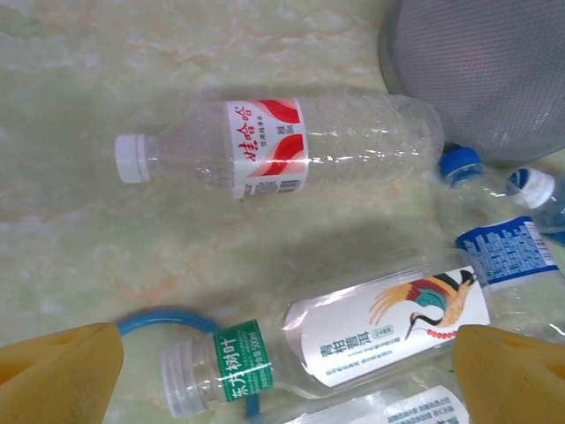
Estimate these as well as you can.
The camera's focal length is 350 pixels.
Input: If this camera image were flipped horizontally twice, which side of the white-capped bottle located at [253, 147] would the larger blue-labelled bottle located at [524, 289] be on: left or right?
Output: Right.
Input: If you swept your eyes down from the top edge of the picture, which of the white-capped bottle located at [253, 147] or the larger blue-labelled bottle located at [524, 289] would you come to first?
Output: The white-capped bottle.
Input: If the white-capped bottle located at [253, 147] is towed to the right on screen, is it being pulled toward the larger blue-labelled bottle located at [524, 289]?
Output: Yes.
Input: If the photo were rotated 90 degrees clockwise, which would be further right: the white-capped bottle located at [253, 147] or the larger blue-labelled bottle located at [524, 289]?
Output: The white-capped bottle.
